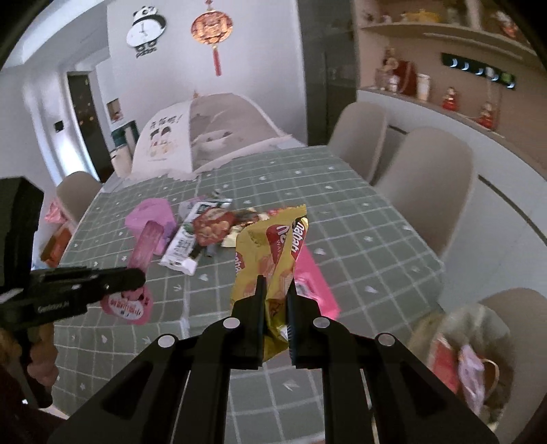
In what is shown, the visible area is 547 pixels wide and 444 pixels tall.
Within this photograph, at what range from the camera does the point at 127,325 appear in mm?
255

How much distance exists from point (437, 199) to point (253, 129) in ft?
2.547

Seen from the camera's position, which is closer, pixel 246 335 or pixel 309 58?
pixel 246 335

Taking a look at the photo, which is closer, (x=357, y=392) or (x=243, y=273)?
(x=357, y=392)

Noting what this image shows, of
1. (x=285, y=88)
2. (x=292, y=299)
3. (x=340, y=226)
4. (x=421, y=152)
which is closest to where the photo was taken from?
(x=292, y=299)

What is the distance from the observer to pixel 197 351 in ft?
0.199

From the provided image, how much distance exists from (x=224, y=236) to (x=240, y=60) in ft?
6.284

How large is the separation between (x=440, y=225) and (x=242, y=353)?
0.878 metres

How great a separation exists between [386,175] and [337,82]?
980 millimetres

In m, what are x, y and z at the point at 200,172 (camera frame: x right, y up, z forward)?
(-0.232, 0.180, 0.618)

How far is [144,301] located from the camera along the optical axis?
0.166 m

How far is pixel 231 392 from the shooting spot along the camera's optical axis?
0.637 feet

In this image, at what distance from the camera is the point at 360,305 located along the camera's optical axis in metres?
0.268

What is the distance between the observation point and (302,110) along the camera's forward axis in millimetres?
1941

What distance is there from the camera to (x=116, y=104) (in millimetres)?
2711

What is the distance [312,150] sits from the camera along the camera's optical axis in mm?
682

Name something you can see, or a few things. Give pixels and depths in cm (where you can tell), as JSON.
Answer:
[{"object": "trash bag", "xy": [467, 351]}, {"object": "green checked cloth", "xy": [359, 239], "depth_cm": 36.2}, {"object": "panda clock", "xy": [145, 29]}, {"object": "yellow wafer bag", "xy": [270, 259], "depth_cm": 14.5}]

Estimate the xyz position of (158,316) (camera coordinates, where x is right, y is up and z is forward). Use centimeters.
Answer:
(-18.1, -13.6, 27.4)
